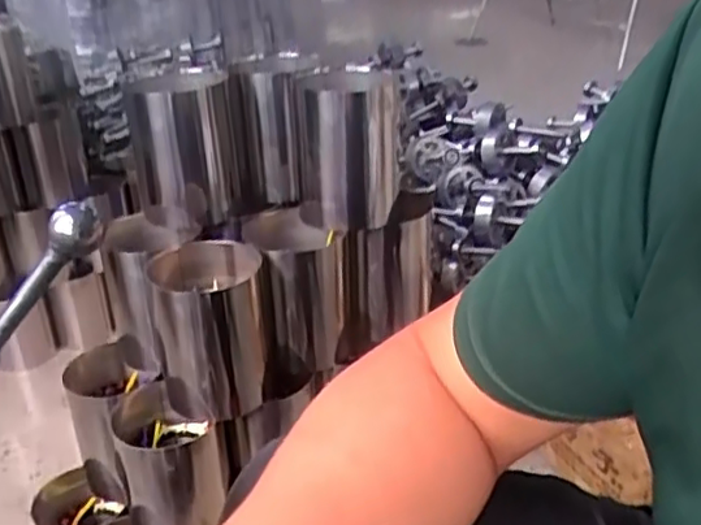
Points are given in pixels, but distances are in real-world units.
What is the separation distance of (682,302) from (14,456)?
124.9 cm

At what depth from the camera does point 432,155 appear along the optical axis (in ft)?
4.15

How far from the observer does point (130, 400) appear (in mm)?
875

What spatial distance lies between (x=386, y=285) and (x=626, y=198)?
0.67 metres

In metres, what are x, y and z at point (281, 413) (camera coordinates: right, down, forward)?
(-0.078, 0.172, 0.850)

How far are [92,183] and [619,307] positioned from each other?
1456mm

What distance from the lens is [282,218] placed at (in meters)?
0.92

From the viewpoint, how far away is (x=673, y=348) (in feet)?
0.90

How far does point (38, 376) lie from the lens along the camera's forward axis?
1432 mm

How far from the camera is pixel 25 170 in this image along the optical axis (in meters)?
1.31

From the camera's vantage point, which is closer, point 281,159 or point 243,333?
point 281,159

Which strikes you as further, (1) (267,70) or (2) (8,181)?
(2) (8,181)

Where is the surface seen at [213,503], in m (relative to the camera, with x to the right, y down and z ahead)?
(-0.157, 0.277, 0.858)

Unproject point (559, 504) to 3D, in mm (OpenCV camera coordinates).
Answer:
(141, 163, 503)

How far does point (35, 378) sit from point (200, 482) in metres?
0.72

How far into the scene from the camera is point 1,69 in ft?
3.89

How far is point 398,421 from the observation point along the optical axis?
0.40 meters

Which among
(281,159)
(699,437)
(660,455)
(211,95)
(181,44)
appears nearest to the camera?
(699,437)

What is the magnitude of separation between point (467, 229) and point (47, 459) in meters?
0.79

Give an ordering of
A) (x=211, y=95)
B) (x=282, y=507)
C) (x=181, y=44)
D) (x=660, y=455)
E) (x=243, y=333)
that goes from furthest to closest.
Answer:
(x=181, y=44) > (x=243, y=333) > (x=211, y=95) > (x=282, y=507) > (x=660, y=455)

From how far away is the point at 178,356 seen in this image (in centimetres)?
111.9

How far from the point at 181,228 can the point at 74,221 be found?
472 millimetres

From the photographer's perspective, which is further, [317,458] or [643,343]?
[317,458]
